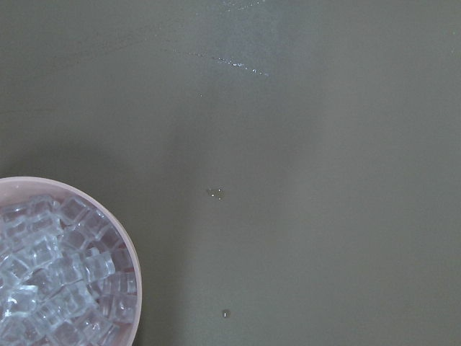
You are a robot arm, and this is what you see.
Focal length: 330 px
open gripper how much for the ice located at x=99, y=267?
Approximately 2.5 centimeters.

